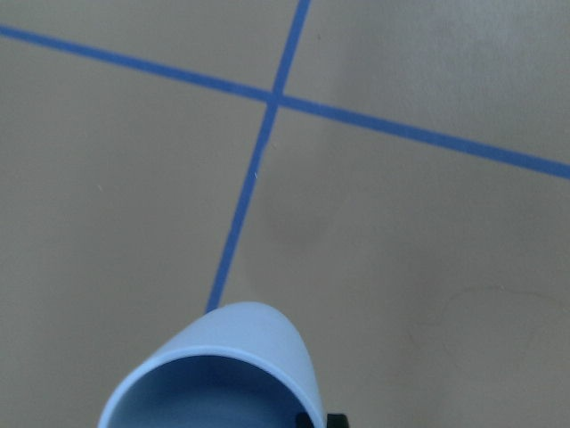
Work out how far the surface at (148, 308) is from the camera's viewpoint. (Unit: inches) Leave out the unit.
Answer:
15.0
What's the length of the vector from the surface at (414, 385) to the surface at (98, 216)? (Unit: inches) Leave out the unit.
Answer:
12.7
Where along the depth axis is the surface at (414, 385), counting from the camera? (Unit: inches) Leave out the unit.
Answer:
12.8
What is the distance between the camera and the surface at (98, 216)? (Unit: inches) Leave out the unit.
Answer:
15.7
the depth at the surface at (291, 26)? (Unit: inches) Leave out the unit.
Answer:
14.6
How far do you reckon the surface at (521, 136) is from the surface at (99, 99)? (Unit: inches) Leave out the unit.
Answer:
15.1
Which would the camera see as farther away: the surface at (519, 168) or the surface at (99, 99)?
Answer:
surface at (99, 99)
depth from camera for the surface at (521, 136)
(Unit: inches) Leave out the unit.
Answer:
12.6
